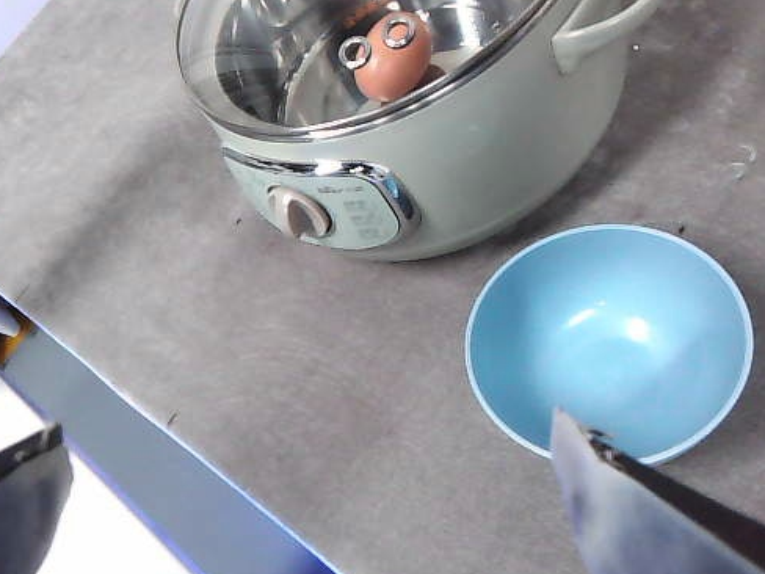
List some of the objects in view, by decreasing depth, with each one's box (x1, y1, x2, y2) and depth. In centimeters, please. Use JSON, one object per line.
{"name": "orange toy with rings", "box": [339, 11, 431, 102], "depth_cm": 41.9}
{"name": "light blue bowl", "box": [466, 224, 752, 464], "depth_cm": 35.8}

